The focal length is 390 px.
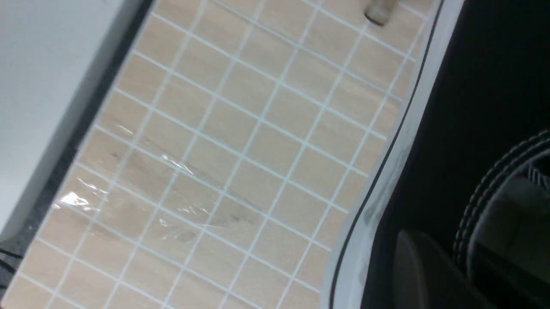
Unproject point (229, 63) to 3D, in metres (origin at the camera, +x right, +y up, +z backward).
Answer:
(-0.046, 0.093, -0.375)

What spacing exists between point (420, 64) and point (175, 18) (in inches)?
9.48

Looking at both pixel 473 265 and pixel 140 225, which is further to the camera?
pixel 140 225

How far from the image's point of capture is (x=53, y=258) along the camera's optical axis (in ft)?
1.22

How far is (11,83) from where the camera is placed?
374 mm

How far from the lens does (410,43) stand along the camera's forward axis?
37.4cm

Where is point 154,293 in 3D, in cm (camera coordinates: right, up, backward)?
(-11.6, -12.8, -37.0)

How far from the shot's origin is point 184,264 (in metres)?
0.37

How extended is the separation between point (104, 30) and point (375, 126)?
27.6 centimetres

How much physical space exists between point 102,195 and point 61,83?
11.5 centimetres

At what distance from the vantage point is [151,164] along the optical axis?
373 millimetres

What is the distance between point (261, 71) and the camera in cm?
37.5

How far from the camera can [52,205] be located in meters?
0.37

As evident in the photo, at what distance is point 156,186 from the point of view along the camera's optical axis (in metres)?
0.37

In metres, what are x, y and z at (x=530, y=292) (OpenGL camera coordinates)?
(0.056, -0.030, -0.086)

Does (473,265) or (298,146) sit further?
(298,146)

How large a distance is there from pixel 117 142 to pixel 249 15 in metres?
0.18

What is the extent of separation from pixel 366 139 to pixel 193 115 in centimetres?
16.9

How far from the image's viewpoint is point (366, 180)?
0.37 m

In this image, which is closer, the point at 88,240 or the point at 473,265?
the point at 473,265

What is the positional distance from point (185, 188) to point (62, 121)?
0.13m
